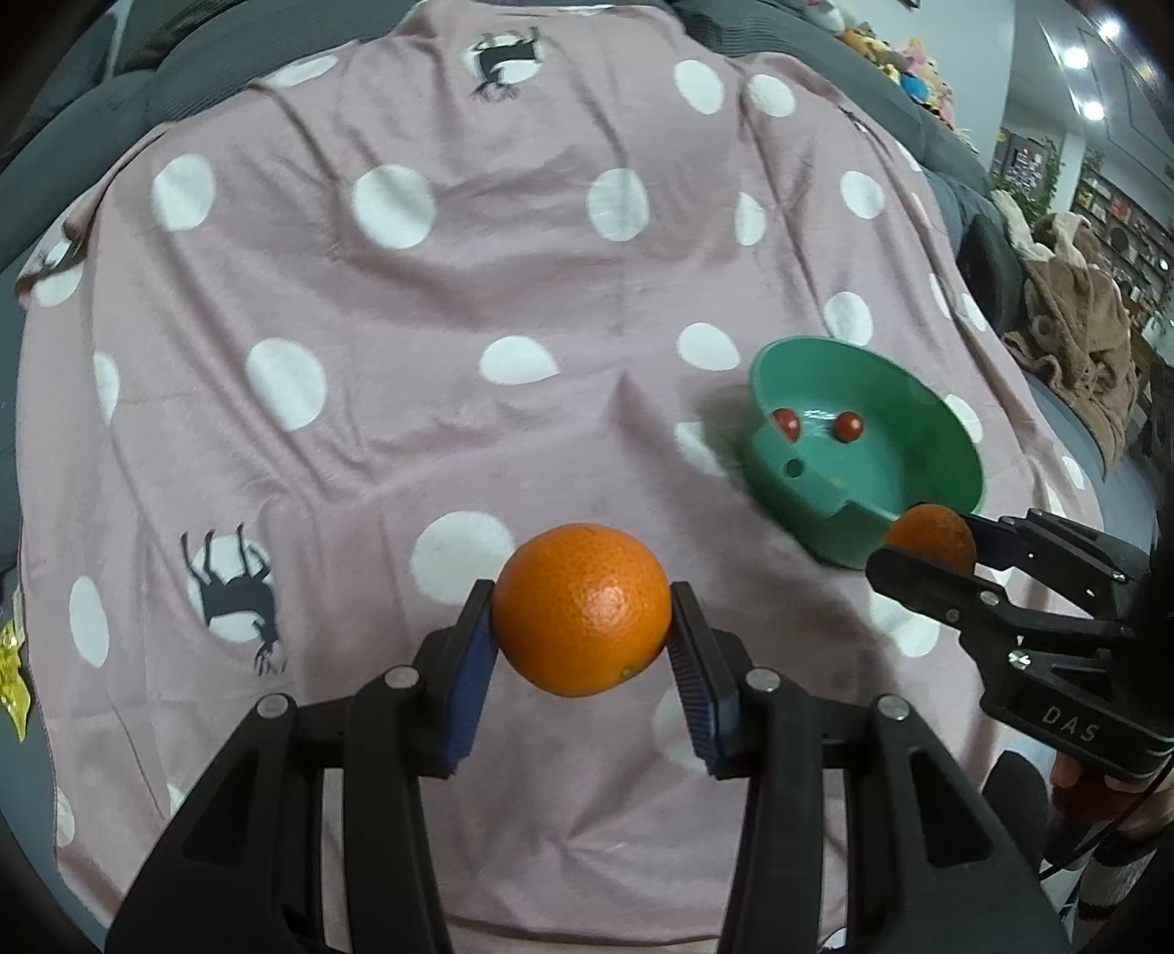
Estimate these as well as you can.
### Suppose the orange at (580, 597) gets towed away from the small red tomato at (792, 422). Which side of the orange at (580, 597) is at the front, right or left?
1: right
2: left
2

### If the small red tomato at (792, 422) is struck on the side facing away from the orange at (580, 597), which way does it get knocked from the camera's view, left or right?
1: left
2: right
1

